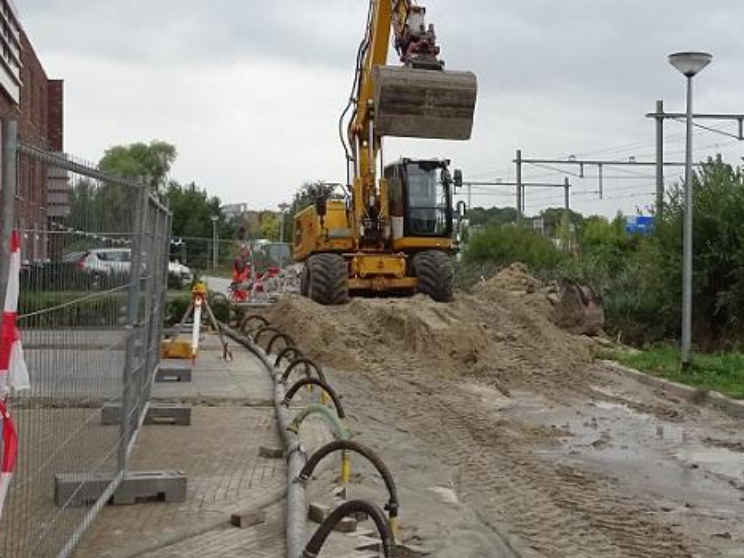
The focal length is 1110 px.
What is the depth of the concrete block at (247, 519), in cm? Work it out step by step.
Edges: (229, 521), (265, 515)
Actual size ~ 22.6 cm
Size in pixels = sqrt((265 - 229)**2 + (521 - 515)**2) = 36 px
Depth = focal length * actual size / size in pixels = 1110 * 22.6 / 36 = 696.8 cm
